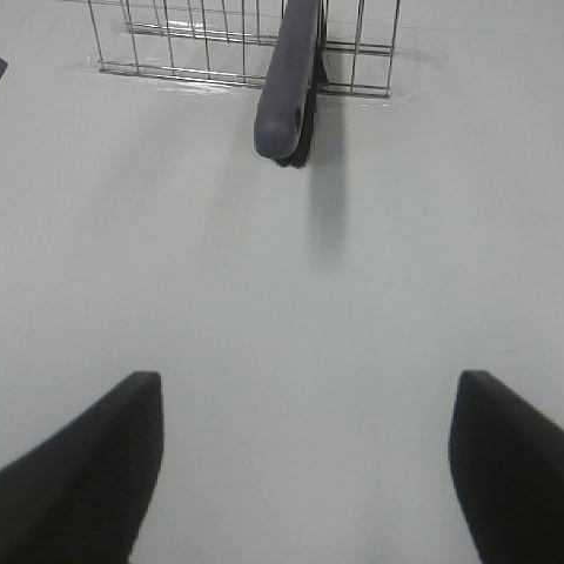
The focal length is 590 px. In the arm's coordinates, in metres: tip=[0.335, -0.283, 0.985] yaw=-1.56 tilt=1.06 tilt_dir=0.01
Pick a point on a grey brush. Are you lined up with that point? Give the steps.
Grey brush: at (287, 86)
Where the gripper would land if lowered vertically: below the picture
Gap right in the picture ≈ -0.008 m
Gap up in the picture ≈ 0.267 m
Picture right, in the arm's axes = (cos(yaw), sin(yaw)) = (cos(-1.56), sin(-1.56)) = (0.011, -1.000)
Picture up, in the arm's axes = (-sin(yaw), cos(yaw)) = (1.000, 0.011)
Move = gap right × picture right + gap up × picture up = -0.008 × (0.011, -1.000) + 0.267 × (1.000, 0.011) = (0.267, 0.011) m
New position = tip + move = (0.335, -0.283) + (0.267, 0.011) = (0.602, -0.272) m
Length of the move = √(0.267² + 0.011²) = 0.267 m
Lined up (within 0.02 m)? 0.267 ≥ 0.02, so no
